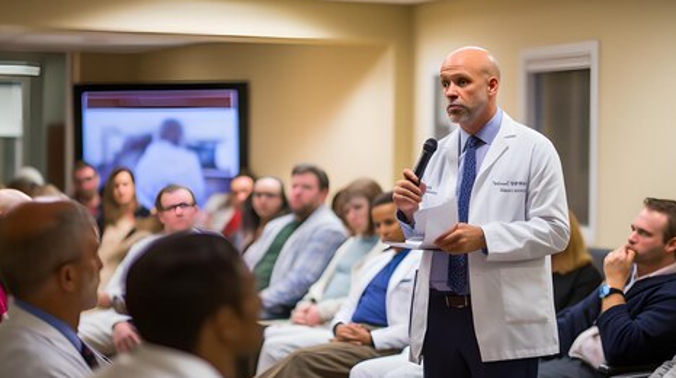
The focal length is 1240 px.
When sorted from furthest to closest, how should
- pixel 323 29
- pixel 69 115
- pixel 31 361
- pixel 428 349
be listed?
1. pixel 69 115
2. pixel 323 29
3. pixel 428 349
4. pixel 31 361

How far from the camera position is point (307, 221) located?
7.17m

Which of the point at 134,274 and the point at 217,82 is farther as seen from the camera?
the point at 217,82

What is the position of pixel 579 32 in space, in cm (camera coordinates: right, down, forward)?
(137, -89, 704)

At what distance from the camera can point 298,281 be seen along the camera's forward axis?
23.1ft

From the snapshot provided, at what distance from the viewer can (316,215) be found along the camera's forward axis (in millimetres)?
7186

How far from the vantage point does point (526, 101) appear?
24.7 ft

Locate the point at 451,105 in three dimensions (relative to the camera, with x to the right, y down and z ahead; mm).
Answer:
(376, -277, 4121)

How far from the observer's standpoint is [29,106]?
13.1 metres

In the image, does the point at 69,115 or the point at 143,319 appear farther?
the point at 69,115

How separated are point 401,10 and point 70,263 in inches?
239

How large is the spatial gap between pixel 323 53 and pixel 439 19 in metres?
1.60

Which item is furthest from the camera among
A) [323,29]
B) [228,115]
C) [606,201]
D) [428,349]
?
[228,115]

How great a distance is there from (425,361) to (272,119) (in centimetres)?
657

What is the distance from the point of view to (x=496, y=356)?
4.00 meters

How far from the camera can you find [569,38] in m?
7.12

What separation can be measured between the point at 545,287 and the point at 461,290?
0.29 meters

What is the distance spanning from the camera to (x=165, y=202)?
6.78 metres

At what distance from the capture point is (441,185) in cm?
424

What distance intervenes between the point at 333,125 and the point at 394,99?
40.0 inches

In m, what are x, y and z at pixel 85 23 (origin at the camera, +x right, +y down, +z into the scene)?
(-1.57, -1.02, 7.75)

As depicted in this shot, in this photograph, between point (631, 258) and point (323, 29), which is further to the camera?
point (323, 29)

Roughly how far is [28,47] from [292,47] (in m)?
3.44
